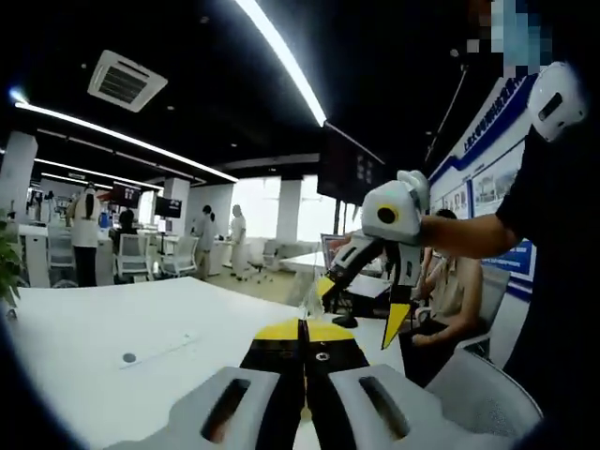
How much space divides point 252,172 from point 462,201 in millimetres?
5265

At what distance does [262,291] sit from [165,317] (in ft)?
9.776

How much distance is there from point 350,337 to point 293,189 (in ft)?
17.736

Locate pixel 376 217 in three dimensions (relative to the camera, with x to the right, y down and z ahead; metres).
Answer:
(0.083, -0.008, 0.216)

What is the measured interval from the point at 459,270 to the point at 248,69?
8.322ft

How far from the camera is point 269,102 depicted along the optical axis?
2.325 metres

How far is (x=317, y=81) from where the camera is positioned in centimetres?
181.8

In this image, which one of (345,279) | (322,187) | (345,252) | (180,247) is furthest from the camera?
(180,247)

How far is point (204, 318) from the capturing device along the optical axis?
0.592m

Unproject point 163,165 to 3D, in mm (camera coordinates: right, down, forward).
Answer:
(-4012, -1702, 4465)

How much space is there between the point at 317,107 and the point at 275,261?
140.26 inches

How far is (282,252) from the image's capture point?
502.4cm

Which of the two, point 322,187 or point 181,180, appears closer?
point 322,187

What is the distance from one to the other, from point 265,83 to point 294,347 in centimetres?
257.2

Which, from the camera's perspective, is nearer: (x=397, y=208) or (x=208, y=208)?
(x=397, y=208)

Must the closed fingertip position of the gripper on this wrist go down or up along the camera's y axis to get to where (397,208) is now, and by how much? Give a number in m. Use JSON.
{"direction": "up", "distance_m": 0.068}

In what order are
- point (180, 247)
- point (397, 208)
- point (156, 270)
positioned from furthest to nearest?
point (156, 270) > point (180, 247) > point (397, 208)

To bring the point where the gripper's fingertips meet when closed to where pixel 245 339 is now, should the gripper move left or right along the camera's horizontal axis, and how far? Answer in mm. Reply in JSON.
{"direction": "left", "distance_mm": 174}

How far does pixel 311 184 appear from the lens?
5.314 m

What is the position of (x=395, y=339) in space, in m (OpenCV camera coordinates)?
(0.308, 0.387, 0.534)

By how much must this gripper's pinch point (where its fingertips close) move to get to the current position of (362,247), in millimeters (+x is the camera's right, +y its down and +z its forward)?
(75, -23, 112)

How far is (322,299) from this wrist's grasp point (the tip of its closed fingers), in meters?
0.085

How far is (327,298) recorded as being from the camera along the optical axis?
20.5 centimetres

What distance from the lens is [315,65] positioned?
5.085ft

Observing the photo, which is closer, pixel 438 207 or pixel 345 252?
pixel 345 252

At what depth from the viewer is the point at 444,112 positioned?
1875 millimetres

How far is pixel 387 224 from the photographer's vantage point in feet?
0.697
